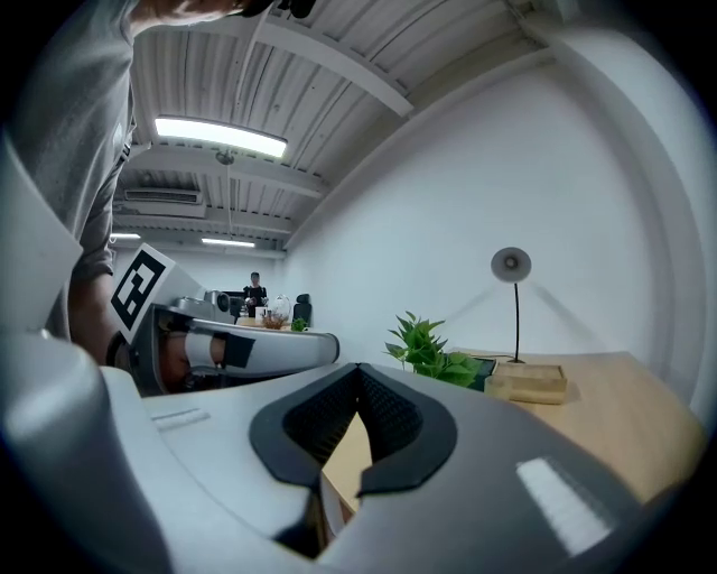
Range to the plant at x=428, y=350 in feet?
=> The camera is 1.1 ft from the plant at x=428, y=350.
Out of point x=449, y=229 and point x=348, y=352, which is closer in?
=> Point x=449, y=229, by the look of it.
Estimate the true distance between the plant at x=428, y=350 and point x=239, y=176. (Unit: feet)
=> 8.6 ft
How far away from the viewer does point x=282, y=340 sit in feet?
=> The camera is 0.3 ft from point x=282, y=340.
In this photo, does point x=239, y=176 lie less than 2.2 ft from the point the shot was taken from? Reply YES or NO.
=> NO
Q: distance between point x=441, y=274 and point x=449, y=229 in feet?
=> Just about 1.0 ft.
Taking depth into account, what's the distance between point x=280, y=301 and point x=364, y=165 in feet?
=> Somewhere around 5.6 ft.
